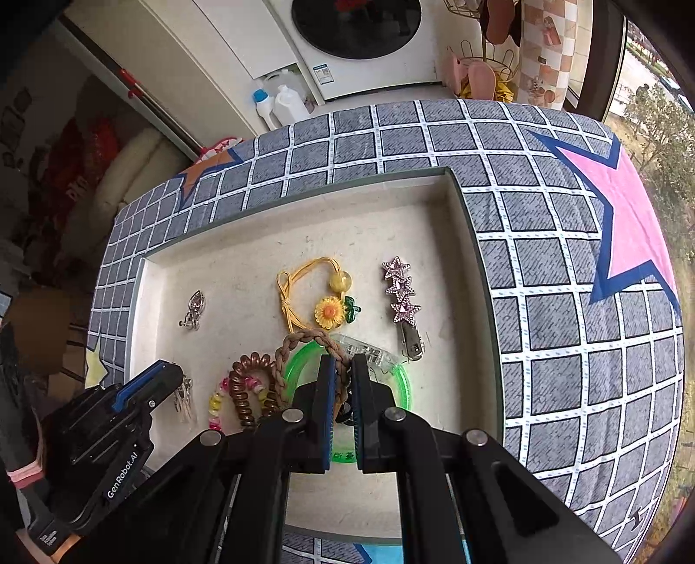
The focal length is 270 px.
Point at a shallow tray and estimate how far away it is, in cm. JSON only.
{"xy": [418, 220], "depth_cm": 17.0}
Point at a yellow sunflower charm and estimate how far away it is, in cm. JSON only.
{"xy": [329, 312], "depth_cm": 15.7}
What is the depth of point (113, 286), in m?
0.297
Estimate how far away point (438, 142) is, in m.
0.183
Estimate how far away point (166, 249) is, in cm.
21.2
